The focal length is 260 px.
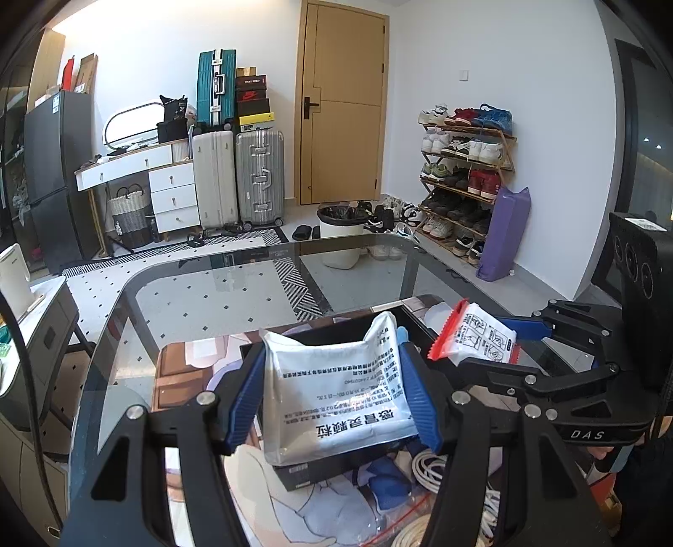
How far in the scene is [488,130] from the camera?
108.9cm

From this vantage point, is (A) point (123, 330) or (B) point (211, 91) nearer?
(A) point (123, 330)

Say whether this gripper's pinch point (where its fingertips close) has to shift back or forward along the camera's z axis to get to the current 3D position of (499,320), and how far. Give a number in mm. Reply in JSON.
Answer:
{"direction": "forward", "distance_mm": 35}

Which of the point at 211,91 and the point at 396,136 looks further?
the point at 396,136

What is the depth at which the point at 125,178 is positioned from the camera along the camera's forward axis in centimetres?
139.7

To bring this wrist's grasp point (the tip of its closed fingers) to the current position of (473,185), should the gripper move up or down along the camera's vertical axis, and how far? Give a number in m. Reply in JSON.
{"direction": "up", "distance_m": 0.615}

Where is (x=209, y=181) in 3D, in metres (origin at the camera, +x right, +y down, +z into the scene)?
(-0.869, -0.679, 1.548)

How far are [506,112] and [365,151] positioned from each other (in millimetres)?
1545

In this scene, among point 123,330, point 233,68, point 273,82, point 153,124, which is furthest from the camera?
point 273,82

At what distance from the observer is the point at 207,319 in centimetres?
37.4

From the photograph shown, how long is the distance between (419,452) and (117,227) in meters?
2.277

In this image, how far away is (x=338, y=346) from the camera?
0.115m

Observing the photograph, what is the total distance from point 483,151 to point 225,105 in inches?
65.84

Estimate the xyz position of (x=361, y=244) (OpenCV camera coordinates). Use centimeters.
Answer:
(6.4, -8.8, 63.8)

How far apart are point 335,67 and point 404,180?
1.303 meters

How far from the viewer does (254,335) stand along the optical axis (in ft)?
1.074

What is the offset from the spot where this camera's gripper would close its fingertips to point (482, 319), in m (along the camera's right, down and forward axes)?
(0.102, -0.007, 0.027)

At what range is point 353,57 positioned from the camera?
176.7cm

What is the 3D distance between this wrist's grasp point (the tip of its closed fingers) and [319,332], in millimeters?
112

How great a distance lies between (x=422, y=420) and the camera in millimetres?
78

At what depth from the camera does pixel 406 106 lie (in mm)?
1950

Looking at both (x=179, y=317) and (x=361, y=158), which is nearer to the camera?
(x=179, y=317)

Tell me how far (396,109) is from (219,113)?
1637 millimetres

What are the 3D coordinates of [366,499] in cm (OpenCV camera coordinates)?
(2.6, 18.3, 15.8)

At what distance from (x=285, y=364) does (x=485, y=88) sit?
6.616ft

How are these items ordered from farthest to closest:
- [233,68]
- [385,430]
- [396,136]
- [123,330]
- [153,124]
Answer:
[396,136] → [153,124] → [233,68] → [123,330] → [385,430]

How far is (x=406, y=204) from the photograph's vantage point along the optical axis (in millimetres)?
2089
